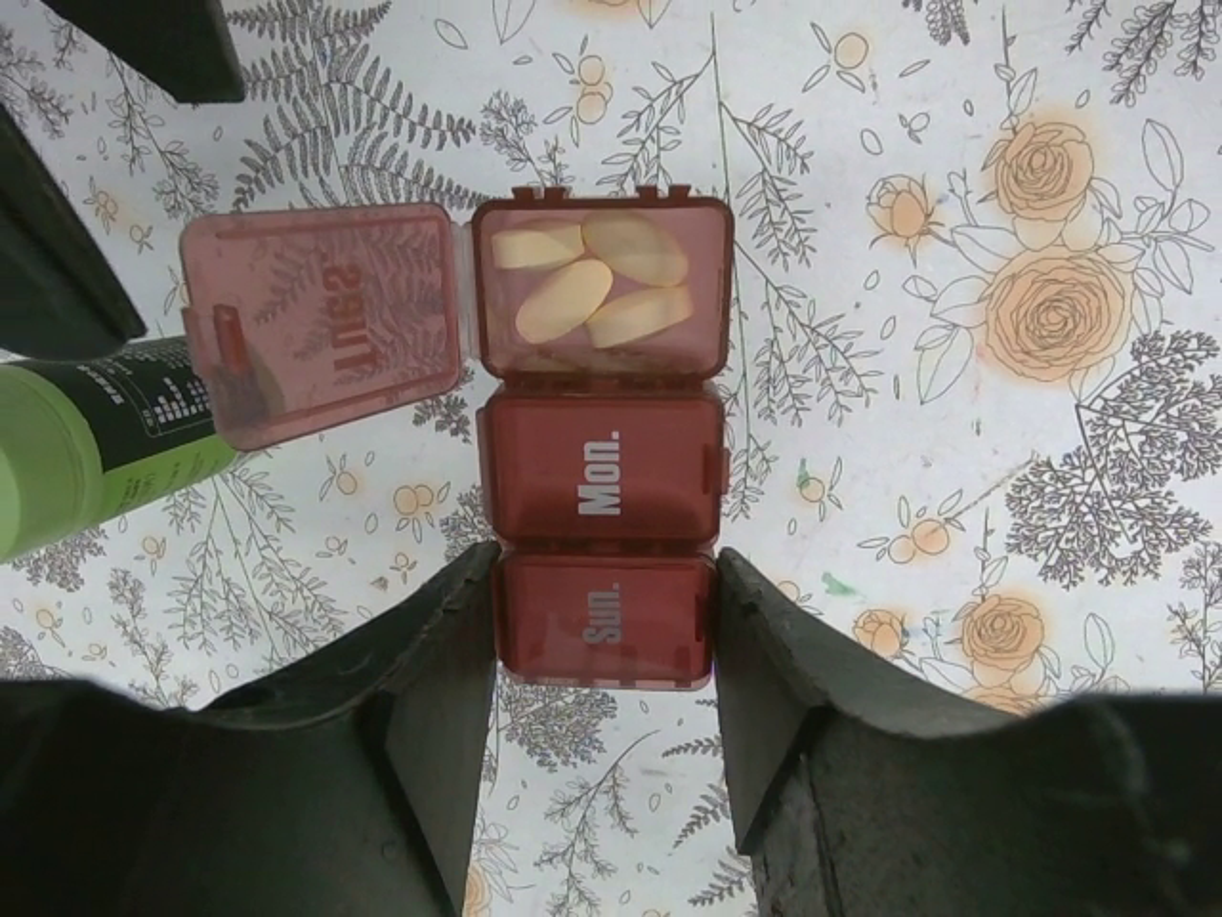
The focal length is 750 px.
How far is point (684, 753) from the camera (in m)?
0.287
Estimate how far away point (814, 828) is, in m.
0.072
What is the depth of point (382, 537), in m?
0.283
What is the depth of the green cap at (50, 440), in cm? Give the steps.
Physical span ≈ 4.0 cm
Opposite edges: (50, 384), (50, 541)
Apparent span = 541 - 384 = 157 px
Depth = focal length · physical span / apparent span = 750 · 4.0 / 157 = 19.1 cm
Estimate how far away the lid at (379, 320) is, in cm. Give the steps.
Physical span ≈ 7.1 cm
Opposite edges: (188, 336), (729, 291)
Apparent span = √((729 - 188)² + (336 - 291)²) = 543 px
Depth = focal length · physical span / apparent span = 750 · 7.1 / 543 = 9.8 cm
